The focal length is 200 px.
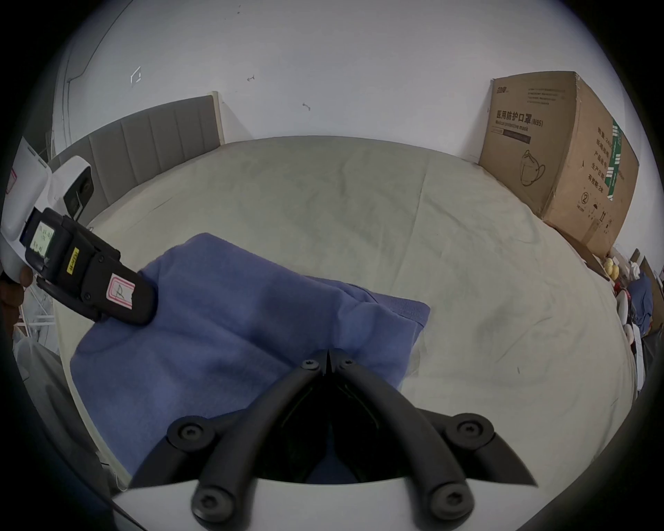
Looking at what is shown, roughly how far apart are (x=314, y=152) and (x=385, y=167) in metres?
0.253

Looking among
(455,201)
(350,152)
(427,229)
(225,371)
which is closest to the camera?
(225,371)

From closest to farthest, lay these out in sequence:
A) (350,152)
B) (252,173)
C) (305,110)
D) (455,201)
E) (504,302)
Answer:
(504,302) → (455,201) → (252,173) → (350,152) → (305,110)

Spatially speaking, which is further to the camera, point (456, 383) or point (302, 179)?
point (302, 179)

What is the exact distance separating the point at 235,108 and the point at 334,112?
0.618 m

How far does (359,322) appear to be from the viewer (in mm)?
122

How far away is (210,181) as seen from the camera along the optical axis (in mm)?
418

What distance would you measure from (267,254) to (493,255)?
1.026 ft

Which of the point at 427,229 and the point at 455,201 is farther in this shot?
the point at 455,201

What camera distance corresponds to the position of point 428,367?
13.4 centimetres

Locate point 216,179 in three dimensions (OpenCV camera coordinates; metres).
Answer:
(-0.303, -0.228, 0.425)

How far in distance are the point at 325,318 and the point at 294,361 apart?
0.035 m

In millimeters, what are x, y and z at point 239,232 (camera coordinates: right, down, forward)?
(-129, -46, 251)

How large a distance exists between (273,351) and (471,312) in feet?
0.616

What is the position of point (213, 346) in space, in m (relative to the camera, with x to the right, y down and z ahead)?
(-0.082, 0.056, 0.113)

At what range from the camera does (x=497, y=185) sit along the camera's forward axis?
1.677 ft

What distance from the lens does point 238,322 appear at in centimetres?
12.5

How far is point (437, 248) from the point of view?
233 mm

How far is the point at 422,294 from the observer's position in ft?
0.600

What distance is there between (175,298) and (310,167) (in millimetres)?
421

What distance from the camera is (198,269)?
14.0cm

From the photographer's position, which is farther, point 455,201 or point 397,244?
point 455,201

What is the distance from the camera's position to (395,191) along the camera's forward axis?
1.146 ft
